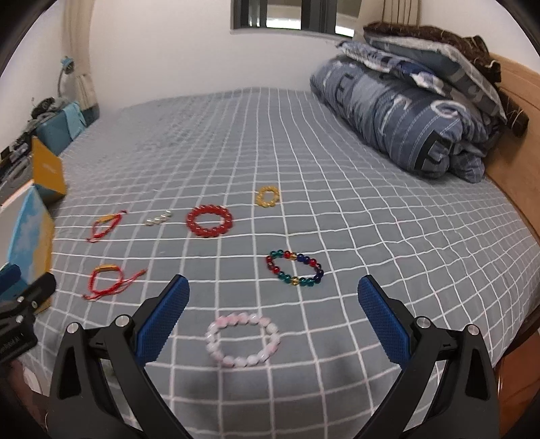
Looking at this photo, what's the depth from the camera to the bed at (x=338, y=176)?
The bed at (x=338, y=176) has a depth from the camera of 44.5 centimeters.

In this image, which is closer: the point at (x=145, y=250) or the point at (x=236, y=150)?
When the point at (x=145, y=250) and the point at (x=236, y=150) are compared by distance to the camera, the closer is the point at (x=145, y=250).

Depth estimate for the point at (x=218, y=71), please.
The photo places the point at (x=218, y=71) at a depth of 91.7 centimeters.

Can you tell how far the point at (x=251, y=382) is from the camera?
The camera sees the point at (x=251, y=382) at a depth of 15.6 centimeters.

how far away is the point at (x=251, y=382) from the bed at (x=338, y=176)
The straight-line distance between the bed at (x=338, y=176) and the point at (x=251, y=382) is 41.9 centimeters.

